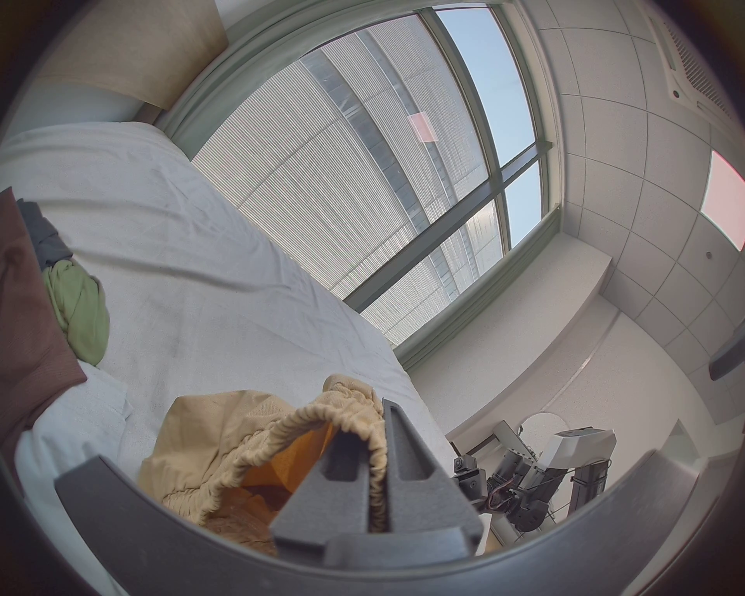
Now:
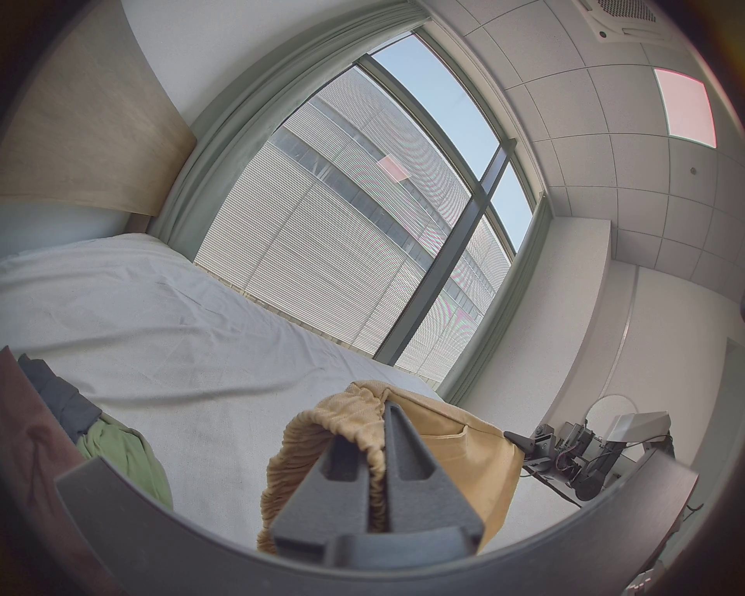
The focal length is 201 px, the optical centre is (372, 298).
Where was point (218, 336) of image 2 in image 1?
[197, 229]
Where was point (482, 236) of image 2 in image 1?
[486, 222]
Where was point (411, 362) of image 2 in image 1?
[380, 322]
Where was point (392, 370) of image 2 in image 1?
[357, 317]
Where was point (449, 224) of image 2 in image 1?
[459, 199]
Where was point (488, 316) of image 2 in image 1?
[463, 296]
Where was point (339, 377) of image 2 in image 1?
[303, 302]
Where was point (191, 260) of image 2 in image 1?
[190, 158]
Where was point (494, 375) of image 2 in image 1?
[452, 356]
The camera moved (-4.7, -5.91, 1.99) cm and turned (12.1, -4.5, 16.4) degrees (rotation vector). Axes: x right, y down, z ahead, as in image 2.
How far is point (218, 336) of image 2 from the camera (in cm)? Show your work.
Match in image 1: (197, 229)
Lens distortion: too large to triangulate
Depth ≈ 45.2 cm
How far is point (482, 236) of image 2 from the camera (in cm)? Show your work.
Match in image 1: (486, 222)
Lens distortion: too large to triangulate
Depth ≈ 168.9 cm
